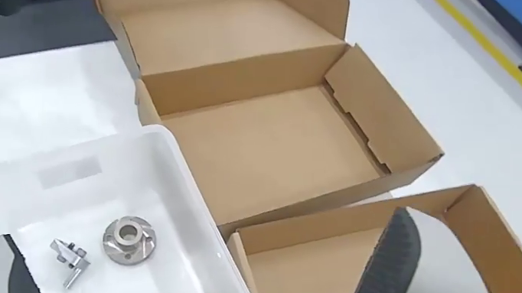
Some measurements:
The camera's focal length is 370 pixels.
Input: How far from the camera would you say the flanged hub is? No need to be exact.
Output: 39 cm
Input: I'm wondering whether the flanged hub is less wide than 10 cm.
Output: yes
